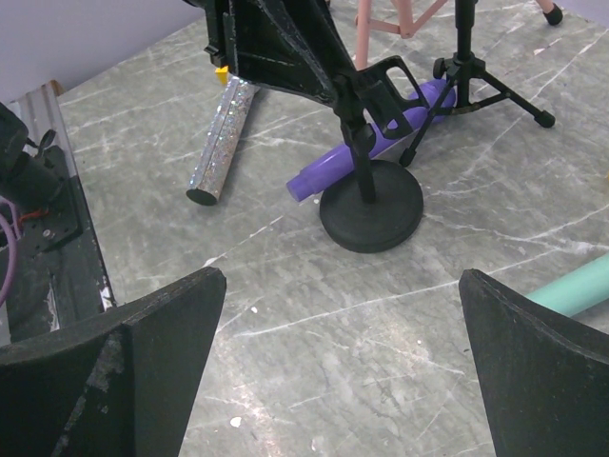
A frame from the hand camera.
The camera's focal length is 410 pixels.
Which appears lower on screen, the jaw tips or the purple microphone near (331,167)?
The jaw tips.
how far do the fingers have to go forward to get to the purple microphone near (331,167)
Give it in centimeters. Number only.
25.2
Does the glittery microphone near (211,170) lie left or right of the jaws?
left
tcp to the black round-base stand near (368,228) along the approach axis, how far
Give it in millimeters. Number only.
199
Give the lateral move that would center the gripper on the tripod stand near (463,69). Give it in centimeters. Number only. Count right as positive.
12.0
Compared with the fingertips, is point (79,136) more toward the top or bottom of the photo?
Top.
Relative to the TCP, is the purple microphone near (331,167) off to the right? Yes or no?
No.
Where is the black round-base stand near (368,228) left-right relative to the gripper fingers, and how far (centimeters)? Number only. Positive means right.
2.0
